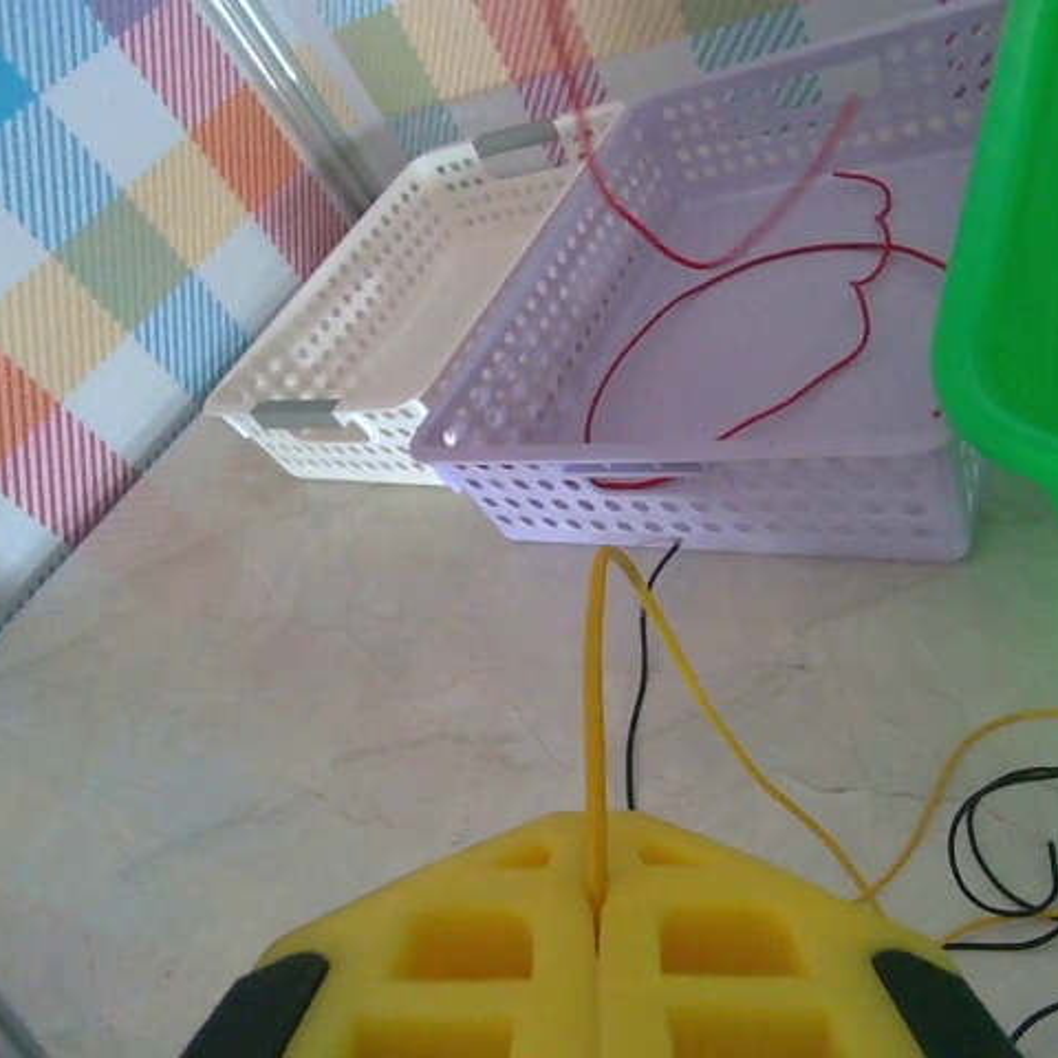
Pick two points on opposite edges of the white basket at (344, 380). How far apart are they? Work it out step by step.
Real size ≈ 31.3 cm
Opposite edges: (296, 473), (576, 133)
Size in pixels = √((576 − 296)² + (473 − 133)²) = 440 px
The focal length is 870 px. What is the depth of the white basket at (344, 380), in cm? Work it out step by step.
Depth = focal length × real size ÷ size in pixels = 870 × 31.3 ÷ 440 = 61.9 cm
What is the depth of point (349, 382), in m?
0.65
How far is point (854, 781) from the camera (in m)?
0.31
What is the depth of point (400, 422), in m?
0.48
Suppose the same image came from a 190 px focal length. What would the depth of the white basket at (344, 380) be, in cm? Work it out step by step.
Depth = focal length × real size ÷ size in pixels = 190 × 31.3 ÷ 440 = 13.5 cm
